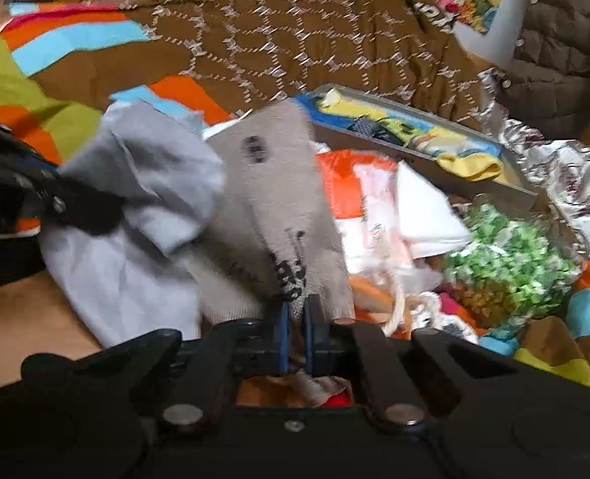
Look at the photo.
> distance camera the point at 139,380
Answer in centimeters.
6.8 cm.
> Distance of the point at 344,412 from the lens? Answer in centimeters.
6.4 cm.
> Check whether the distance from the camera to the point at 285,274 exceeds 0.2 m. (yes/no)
No.
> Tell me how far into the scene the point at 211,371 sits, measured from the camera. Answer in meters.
0.074 m.
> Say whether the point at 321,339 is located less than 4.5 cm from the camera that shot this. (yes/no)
No.
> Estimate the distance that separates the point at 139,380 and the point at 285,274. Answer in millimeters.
74 mm.
